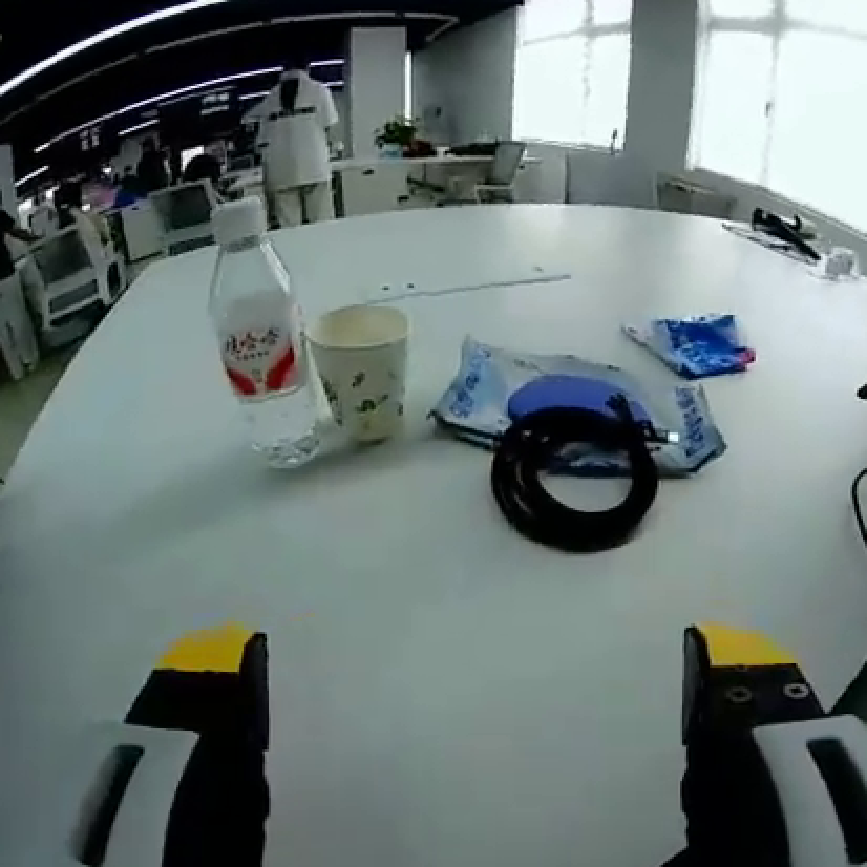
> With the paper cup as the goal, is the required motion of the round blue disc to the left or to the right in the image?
left
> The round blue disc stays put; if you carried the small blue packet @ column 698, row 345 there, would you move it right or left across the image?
left
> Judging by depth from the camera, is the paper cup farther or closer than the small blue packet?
closer
